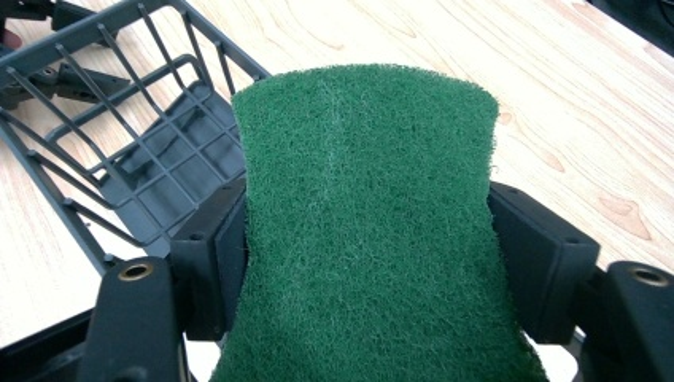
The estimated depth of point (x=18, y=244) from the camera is 0.208 m.
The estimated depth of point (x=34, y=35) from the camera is 0.284 m.
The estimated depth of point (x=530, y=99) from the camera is 0.275 m.
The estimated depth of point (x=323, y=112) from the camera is 0.086 m.
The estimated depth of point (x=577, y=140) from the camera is 0.260 m.
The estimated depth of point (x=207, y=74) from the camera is 0.196 m.
